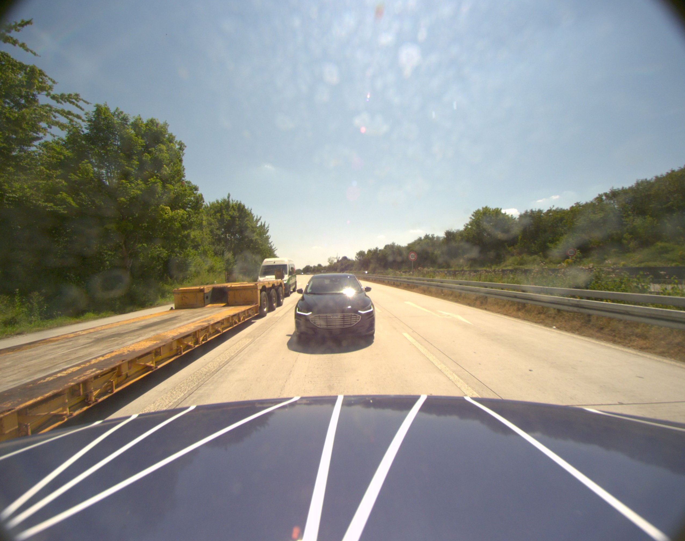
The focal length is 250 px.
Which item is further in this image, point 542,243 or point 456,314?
point 542,243

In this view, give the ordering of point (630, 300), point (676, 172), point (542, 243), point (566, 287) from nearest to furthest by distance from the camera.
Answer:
point (630, 300), point (566, 287), point (676, 172), point (542, 243)

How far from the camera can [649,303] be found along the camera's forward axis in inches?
185

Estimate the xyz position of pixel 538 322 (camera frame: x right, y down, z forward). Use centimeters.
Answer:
(535, 142, 674)

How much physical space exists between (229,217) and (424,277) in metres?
28.0

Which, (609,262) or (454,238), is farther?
(454,238)

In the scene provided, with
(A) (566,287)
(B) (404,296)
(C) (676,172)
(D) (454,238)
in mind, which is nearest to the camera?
(A) (566,287)

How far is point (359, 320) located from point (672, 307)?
5517mm

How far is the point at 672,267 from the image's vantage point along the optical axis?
1502cm

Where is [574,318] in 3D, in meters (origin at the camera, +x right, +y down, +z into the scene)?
(5.93, 1.24, 6.32)

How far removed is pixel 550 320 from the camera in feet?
22.3

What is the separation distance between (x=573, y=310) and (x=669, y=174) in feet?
72.2

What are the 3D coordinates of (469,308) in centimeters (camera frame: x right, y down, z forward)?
(504, 150, 977)

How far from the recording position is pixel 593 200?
74.1ft

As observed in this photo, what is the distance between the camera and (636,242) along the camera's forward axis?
62.1 feet

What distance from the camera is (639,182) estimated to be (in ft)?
65.6

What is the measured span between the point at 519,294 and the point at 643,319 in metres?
3.87

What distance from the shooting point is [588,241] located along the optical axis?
22195 millimetres

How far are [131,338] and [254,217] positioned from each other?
129ft

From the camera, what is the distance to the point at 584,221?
24.1 m

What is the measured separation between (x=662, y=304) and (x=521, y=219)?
31.4 metres

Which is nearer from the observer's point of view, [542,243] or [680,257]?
[680,257]

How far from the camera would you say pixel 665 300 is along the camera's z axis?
17.7 ft
